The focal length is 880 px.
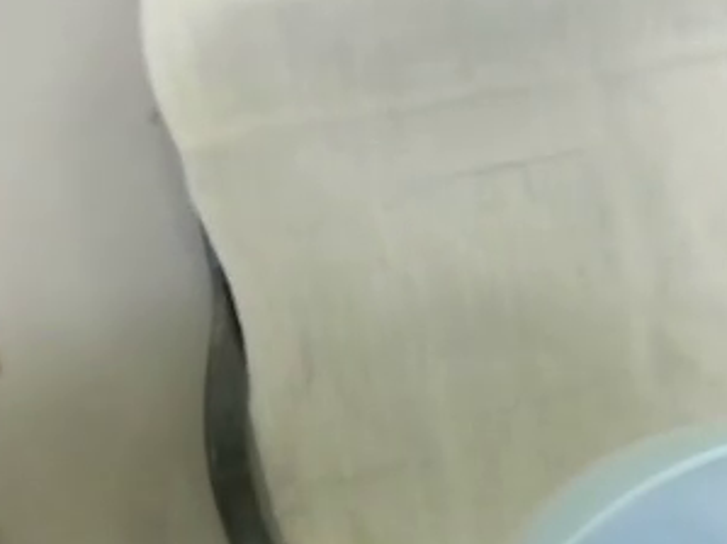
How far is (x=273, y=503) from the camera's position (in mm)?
272

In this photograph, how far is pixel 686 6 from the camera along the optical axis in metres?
0.266

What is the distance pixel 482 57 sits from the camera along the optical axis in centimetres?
26.3

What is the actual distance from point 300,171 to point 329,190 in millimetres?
11

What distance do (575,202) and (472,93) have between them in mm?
47

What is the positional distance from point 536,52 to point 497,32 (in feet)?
0.045

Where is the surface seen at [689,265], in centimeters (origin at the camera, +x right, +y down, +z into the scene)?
(10.6, -0.4, 27.5)

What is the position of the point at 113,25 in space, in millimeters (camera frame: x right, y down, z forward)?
(-78, -78, 262)

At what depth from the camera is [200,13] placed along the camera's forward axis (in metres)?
0.256

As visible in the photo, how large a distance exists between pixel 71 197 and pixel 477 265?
12.8cm

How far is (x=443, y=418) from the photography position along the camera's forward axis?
271 millimetres

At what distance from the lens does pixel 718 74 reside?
0.889 ft

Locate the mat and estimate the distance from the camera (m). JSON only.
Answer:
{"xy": [630, 178], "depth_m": 0.272}

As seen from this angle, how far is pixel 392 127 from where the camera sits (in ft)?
0.865

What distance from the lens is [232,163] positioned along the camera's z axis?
10.15 inches
